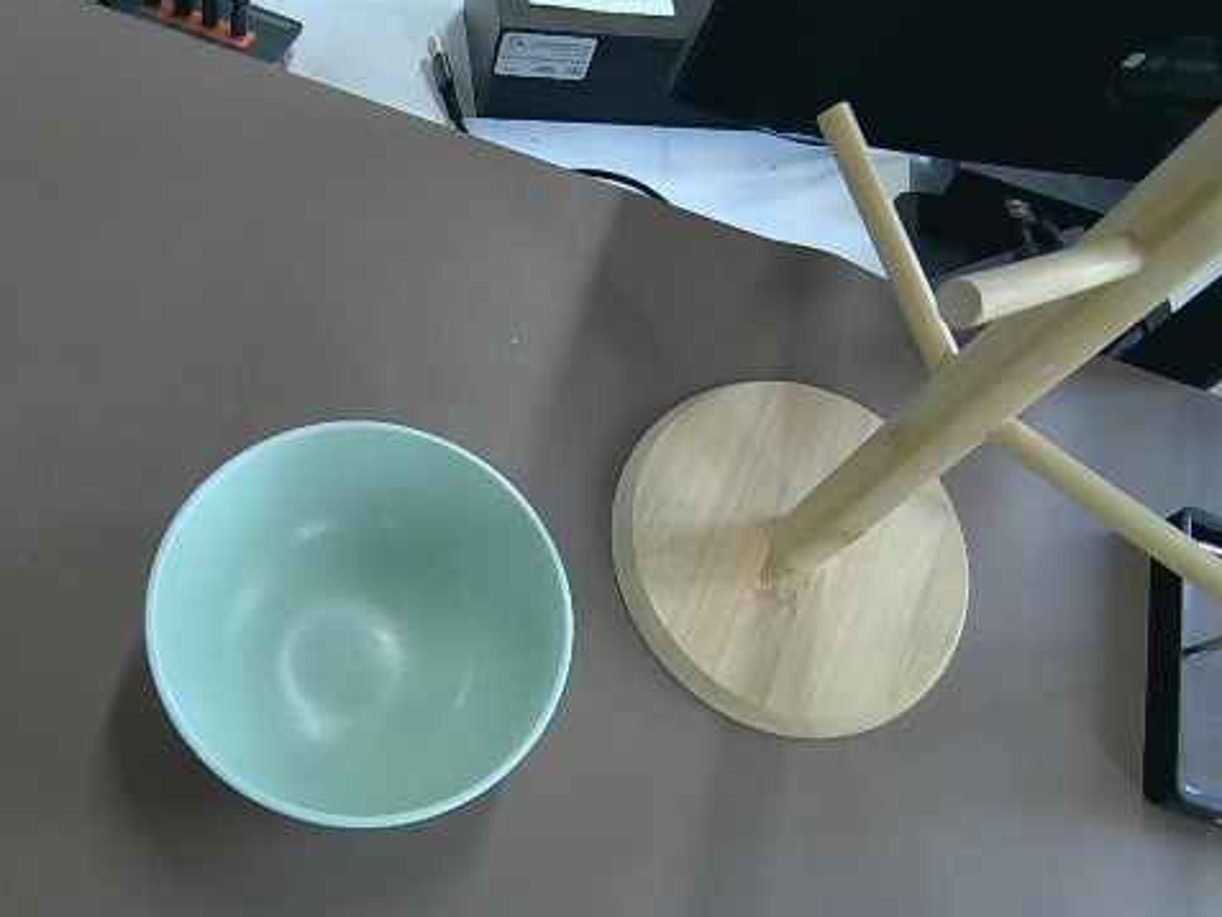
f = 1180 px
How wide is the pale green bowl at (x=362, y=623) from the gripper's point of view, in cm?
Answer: 13.3
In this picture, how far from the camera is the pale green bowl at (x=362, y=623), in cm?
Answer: 41.9
